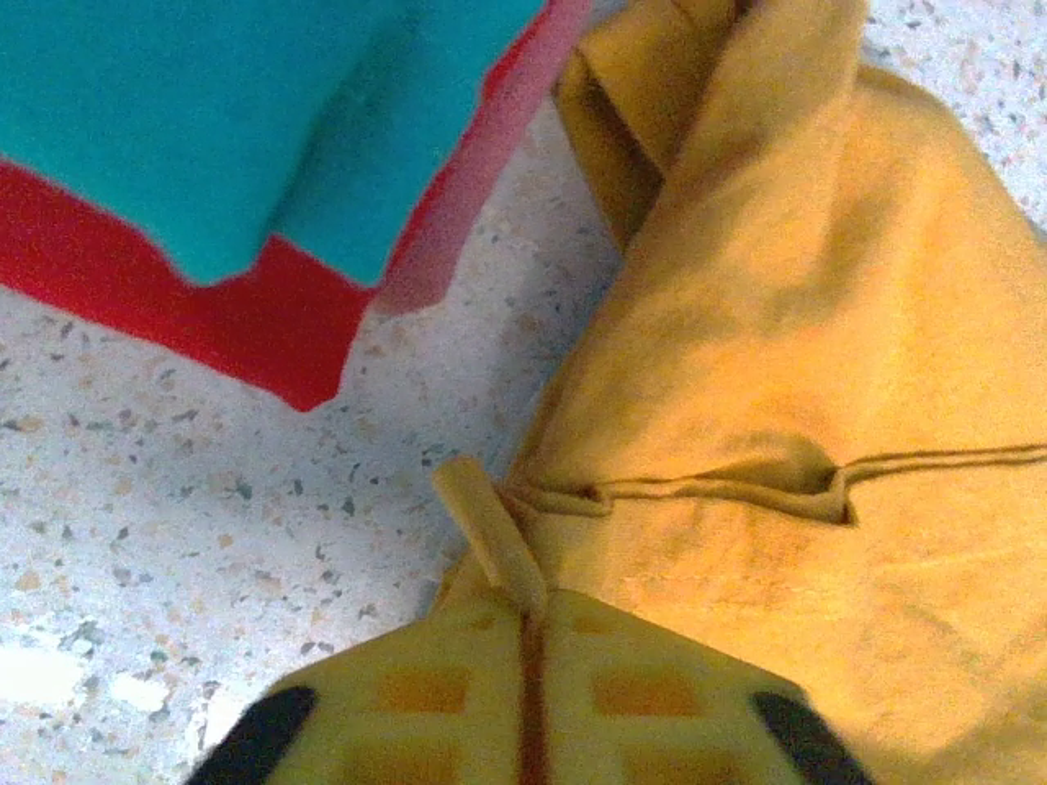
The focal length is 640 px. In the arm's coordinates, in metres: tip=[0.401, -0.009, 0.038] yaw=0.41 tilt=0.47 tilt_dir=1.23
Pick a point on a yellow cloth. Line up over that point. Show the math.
Yellow cloth: pixel (782, 457)
Spot straight below the gripper: (500, 579)
Offset right in the picture ≈ 0.052 m
Offset up in the picture ≈ 0.019 m
Picture right, in the arm's axes = (cos(yaw), sin(yaw)) = (cos(0.41), sin(0.41)) = (0.917, 0.399)
Picture up, in the arm's axes = (-sin(yaw), cos(yaw)) = (-0.399, 0.917)
Move = offset right · picture right + offset up · picture up = 0.052 · (0.917, 0.399) + 0.019 · (-0.399, 0.917) = (0.040, 0.038) m
Target = tip + move = (0.401, -0.009) + (0.040, 0.038) = (0.441, 0.029) m
Distance to move = √(0.040² + 0.038²) = 0.055 m
Lined up before the move (within 0.02 m)? 0.055 ≥ 0.02, so no
